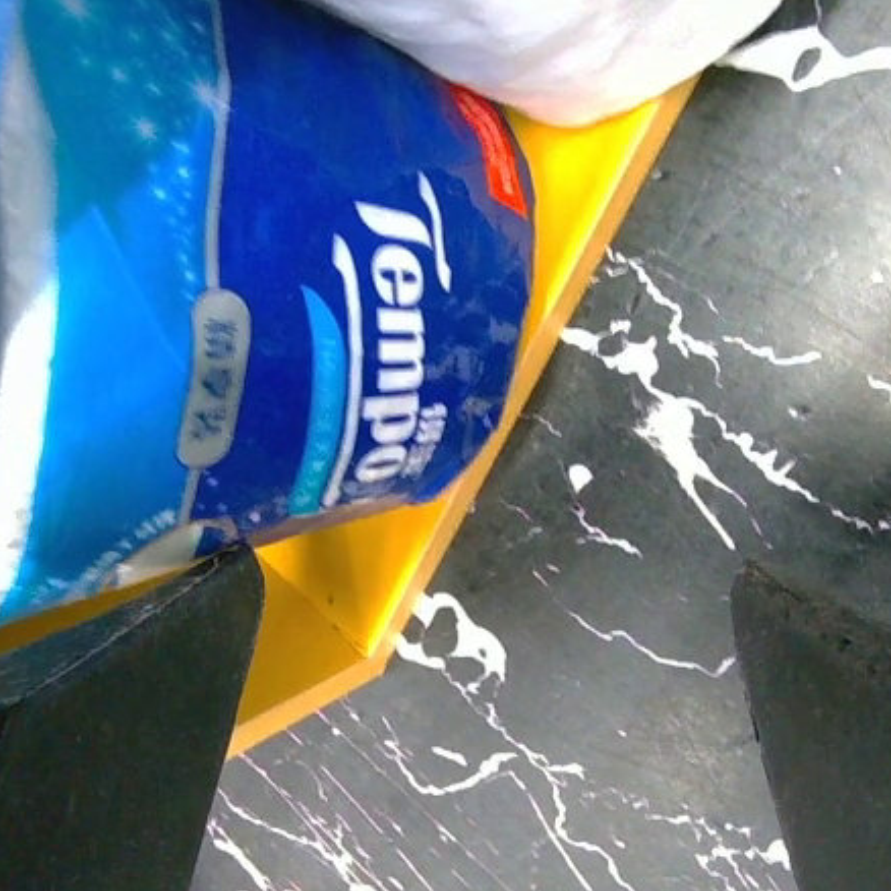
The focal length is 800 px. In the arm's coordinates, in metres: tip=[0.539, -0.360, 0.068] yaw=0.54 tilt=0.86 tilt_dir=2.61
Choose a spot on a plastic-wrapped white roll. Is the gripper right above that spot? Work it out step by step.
Plastic-wrapped white roll: pixel (570, 53)
Going straight down, the gripper lands at: (591, 530)
Gap right in the image ≈ 0.018 m (measured parallel to the ground, though from here the point appears left of the landing spot)
Gap up in the image ≈ 0.087 m
Image right, in the arm's axes = (cos(yaw), sin(yaw)) = (cos(0.54), sin(0.54)) = (0.858, 0.514)
Image up, in the arm's axes = (-sin(yaw), cos(yaw)) = (-0.514, 0.858)
Move = gap right × image right + gap up × image up = 0.018 × (0.858, 0.514) + 0.087 × (-0.514, 0.858) = (-0.029, 0.084) m
Goal = tip + move = (0.539, -0.360) + (-0.029, 0.084) = (0.510, -0.276) m
Length of the move = √((-0.029)² + 0.084²) = 0.089 m
Lined up (within 0.02 m)? 0.089 ≥ 0.02, so no
